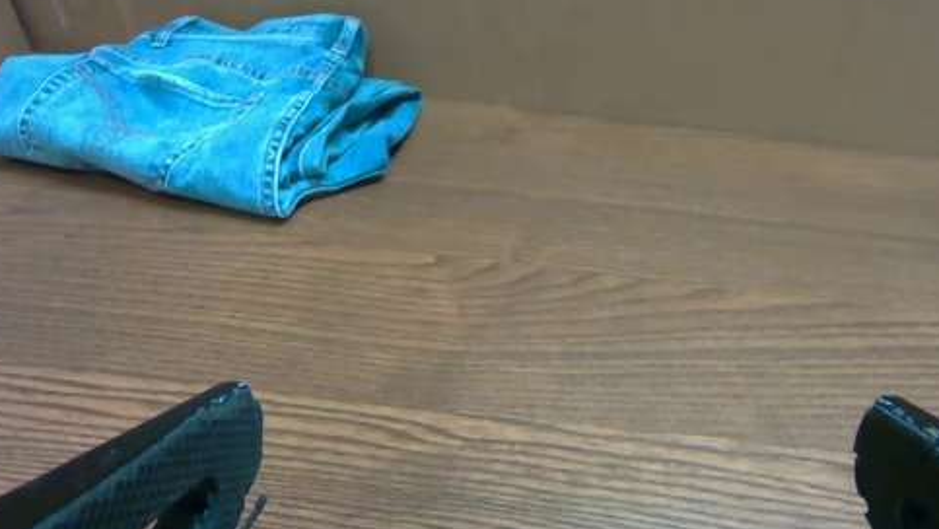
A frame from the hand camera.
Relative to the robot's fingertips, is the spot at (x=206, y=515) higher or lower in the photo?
lower

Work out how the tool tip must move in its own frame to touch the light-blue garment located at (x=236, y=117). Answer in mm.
232 left, then 73 down, then 351 forward

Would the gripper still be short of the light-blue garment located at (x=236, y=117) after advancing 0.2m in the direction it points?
yes

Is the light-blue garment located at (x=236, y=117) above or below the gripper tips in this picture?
above

